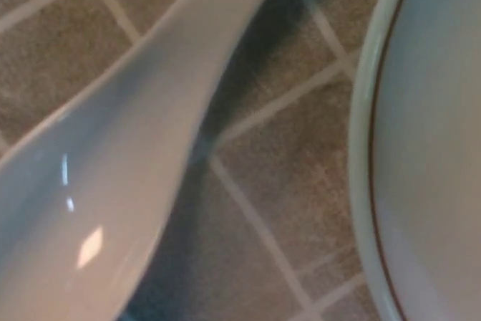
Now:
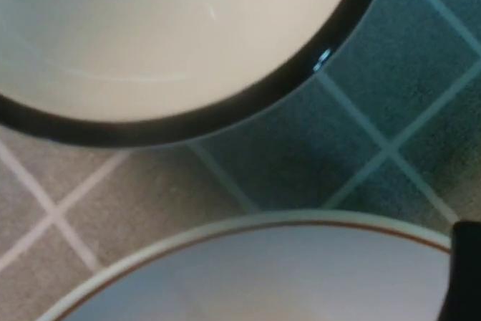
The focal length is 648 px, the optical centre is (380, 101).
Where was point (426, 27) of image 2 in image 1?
out of view
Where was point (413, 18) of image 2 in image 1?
out of view
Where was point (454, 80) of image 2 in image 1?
out of view
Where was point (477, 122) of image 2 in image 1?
out of view
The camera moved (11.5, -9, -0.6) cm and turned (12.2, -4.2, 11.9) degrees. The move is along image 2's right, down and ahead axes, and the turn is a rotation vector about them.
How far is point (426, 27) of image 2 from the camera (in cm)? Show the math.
Same point in image 1: out of view, so can't triangulate
Depth ~ 19.0 cm
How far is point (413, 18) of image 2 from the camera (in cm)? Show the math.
Same point in image 1: out of view, so can't triangulate
Depth ~ 19.0 cm
